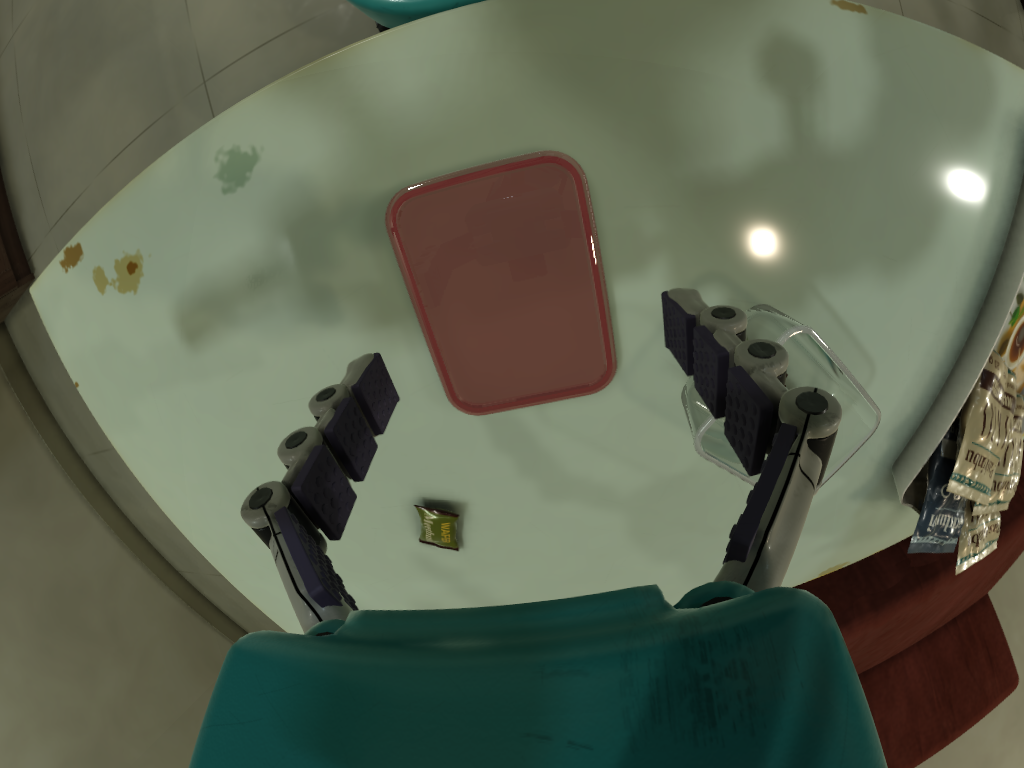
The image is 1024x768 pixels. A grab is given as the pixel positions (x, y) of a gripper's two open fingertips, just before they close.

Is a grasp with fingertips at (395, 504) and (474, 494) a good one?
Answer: No

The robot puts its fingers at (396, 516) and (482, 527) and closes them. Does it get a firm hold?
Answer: Yes

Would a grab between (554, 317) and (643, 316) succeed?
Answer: Yes

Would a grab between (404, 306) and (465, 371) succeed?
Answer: No

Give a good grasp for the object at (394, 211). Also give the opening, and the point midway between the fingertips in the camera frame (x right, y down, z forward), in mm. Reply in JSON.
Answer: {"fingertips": [[537, 296], [649, 289]], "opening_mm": 56, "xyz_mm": [40, -45, 200]}

